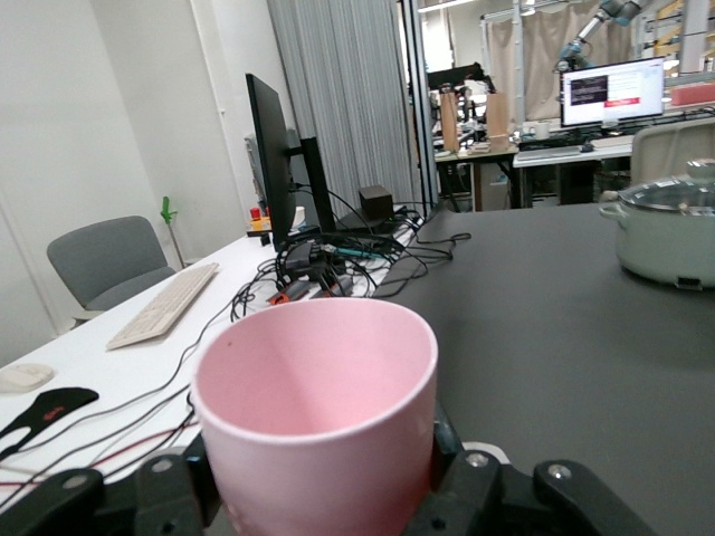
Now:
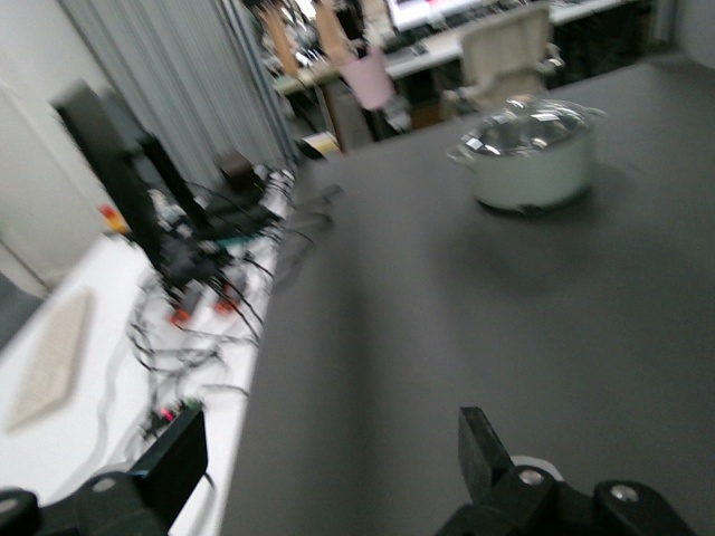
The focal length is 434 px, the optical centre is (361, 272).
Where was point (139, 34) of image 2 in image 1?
[330, 89]
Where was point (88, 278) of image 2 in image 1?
[220, 258]
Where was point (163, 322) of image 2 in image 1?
[266, 301]
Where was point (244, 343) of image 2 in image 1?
hidden
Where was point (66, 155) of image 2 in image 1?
[241, 170]
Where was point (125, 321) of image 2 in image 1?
[236, 293]
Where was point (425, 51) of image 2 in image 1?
[592, 150]
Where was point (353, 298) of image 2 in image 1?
[454, 322]
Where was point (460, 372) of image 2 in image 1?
[559, 416]
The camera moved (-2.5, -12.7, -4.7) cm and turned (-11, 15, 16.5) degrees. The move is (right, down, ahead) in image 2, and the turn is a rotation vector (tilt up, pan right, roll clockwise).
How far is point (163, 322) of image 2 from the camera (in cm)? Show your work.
Match in image 1: (266, 301)
Lens distortion: small
Corrected for the turn = (266, 301) rotated by (11, -15, -16.5) degrees = (139, 263)
Shift in y = 263 - 322 = -59 px
Pixels from centre = 263 - 272 = -9 px
Depth = (focal length · move down - pixels from centre · move ahead) / shift = (434 · (-12.7) - (-9) · (-4.7)) / (-59) = (-5511.8 - 42.3) / (-59) = -5554.1 / (-59) = 94.1 cm
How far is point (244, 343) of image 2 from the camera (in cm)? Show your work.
Match in image 1: hidden, so can't triangulate
Depth ≈ 80.9 cm
